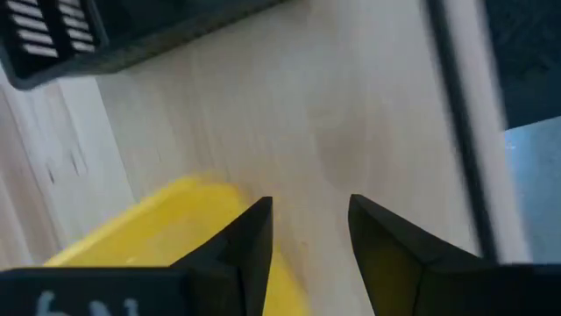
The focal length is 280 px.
Sliding the yellow basket located at <166, 225> over to the black basket located at <68, 38> would move it in the image in this vertical direction: up.
The gripper backs away from the black basket located at <68, 38> by moving to the right.
The correct sideways move for the gripper to line up with the yellow basket located at <166, 225> is to the left.
